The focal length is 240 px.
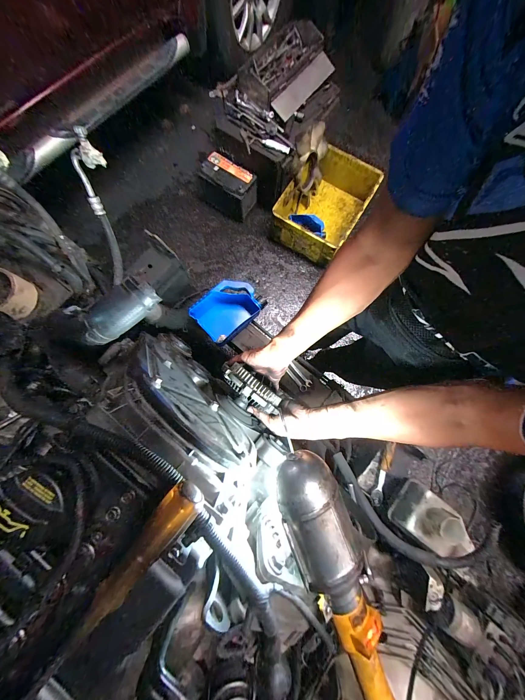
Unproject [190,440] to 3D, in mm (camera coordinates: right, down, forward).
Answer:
(-80, 99, 265)

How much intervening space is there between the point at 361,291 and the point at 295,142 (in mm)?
1198

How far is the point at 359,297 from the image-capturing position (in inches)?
14.94

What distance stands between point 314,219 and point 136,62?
1.102 metres

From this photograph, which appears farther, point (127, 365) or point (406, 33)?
point (406, 33)

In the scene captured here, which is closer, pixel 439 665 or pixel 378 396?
pixel 378 396

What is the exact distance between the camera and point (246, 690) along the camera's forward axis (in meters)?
0.362

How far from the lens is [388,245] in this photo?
314 millimetres

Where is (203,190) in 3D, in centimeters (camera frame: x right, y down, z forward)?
(-33.6, -90.9, 136.9)

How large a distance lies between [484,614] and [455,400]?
52.5 cm

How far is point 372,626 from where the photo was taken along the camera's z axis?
0.246m

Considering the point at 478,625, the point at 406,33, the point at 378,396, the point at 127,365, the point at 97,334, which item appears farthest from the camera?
the point at 406,33

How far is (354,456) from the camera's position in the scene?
740 millimetres

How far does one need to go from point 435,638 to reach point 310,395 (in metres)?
0.606

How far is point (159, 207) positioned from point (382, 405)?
5.034 ft

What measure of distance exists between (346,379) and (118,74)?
1.663 metres

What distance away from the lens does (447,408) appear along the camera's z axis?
1.089 ft

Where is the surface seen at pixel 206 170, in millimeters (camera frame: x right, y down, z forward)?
(-291, -930, 1250)

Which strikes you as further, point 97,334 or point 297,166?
point 297,166

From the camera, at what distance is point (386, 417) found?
386 mm

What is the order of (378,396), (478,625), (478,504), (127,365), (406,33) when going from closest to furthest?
(127,365), (378,396), (478,625), (478,504), (406,33)

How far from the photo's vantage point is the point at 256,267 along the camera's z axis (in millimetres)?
1398

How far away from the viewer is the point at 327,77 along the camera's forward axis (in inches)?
50.09
